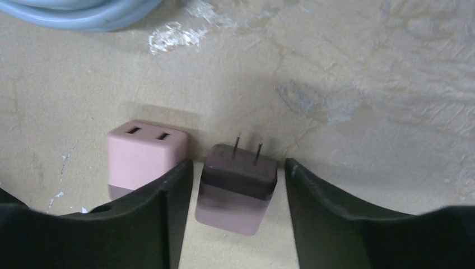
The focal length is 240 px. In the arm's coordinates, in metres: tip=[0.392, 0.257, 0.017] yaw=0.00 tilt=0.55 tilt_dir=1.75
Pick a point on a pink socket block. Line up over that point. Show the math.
Pink socket block: at (147, 145)
Where the gripper would land: (239, 163)
Gap right in the picture ≈ -0.046 m
Gap up in the picture ≈ 0.018 m
Picture right, in the arm's axes = (cos(yaw), sin(yaw)) = (cos(0.00), sin(0.00)) = (1.000, 0.000)
Picture up, in the arm's axes = (-sin(yaw), cos(yaw)) = (0.000, 1.000)
Move = gap right × picture right + gap up × picture up = -0.046 × (1.000, 0.000) + 0.018 × (0.000, 1.000) = (-0.046, 0.018) m
Target = tip + move = (0.392, 0.257) + (-0.046, 0.018) = (0.346, 0.275) m
Length of the move = √((-0.046)² + 0.018²) = 0.049 m
Lined up already (within 0.02 m)? 0.049 ≥ 0.02, so no
